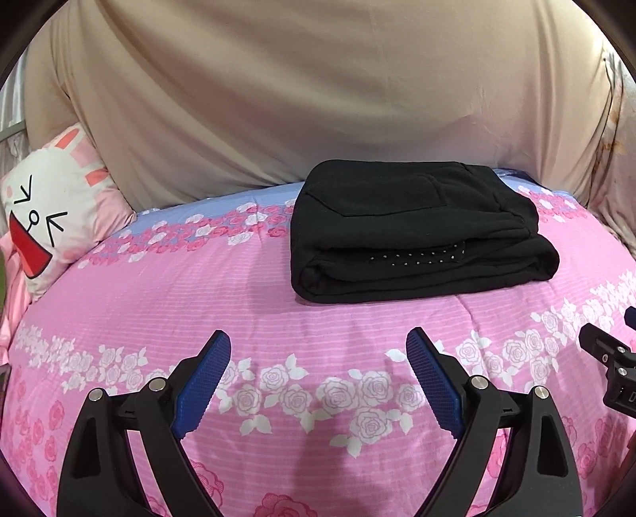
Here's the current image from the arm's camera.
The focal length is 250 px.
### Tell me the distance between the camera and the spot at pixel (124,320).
21 centimeters

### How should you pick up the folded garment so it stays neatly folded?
Grip all its layers together firmly and lift it slowly, keeping it level.

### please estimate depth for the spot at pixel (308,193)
24 centimeters

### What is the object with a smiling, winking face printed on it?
A cushion

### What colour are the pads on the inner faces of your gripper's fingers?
Dark blue

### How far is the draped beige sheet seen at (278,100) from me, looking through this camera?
33 centimeters

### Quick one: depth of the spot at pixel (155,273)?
27 centimeters

